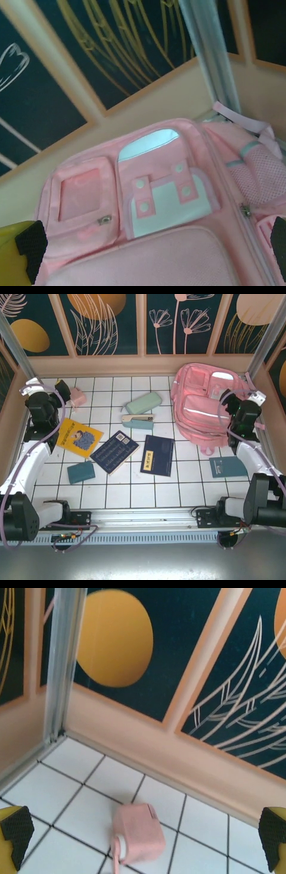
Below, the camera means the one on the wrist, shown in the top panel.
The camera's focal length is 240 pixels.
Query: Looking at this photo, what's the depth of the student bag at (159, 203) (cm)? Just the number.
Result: 29.6
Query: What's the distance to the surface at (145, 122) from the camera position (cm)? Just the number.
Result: 49.4
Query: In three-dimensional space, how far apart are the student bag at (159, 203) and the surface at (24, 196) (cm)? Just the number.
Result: 32.2
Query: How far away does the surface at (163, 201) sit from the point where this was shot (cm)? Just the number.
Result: 29.6
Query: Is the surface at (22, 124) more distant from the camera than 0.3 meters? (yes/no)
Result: Yes.
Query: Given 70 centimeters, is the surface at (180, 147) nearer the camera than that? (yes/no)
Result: Yes.
